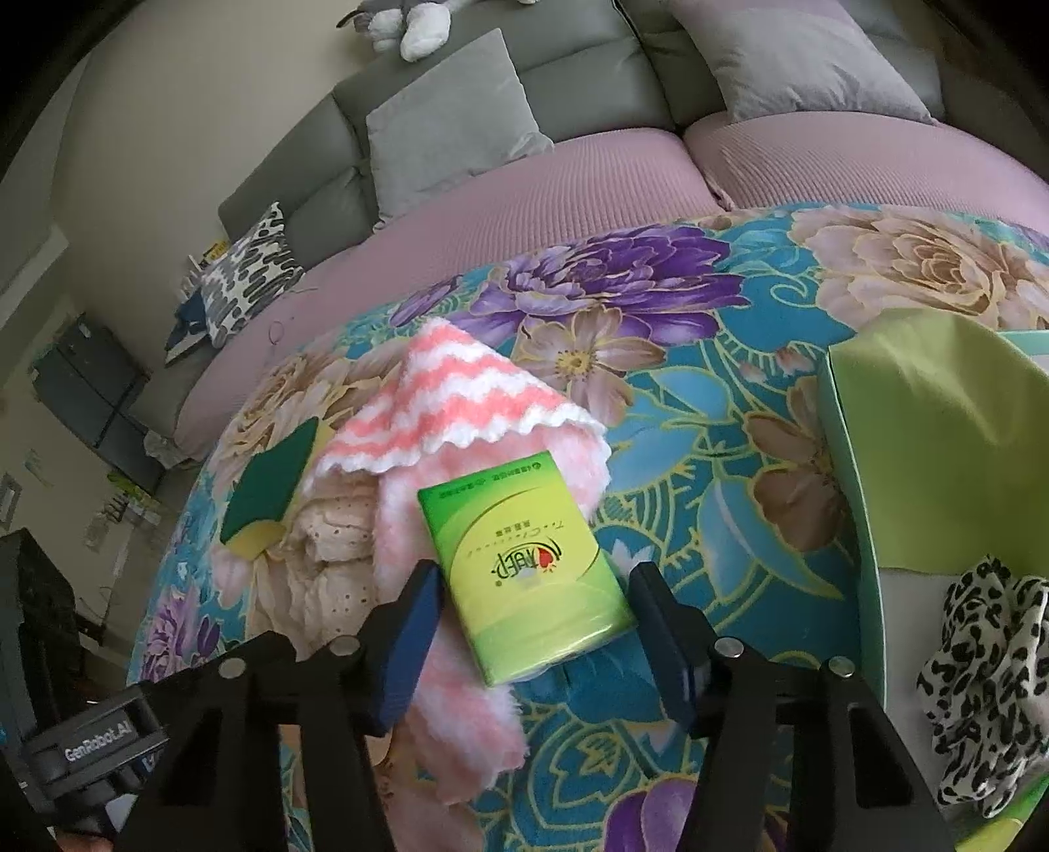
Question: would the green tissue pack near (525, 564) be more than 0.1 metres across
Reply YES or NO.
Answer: NO

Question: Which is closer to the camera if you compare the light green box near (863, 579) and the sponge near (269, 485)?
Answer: the light green box

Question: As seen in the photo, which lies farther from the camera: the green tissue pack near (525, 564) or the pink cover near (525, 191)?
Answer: the pink cover

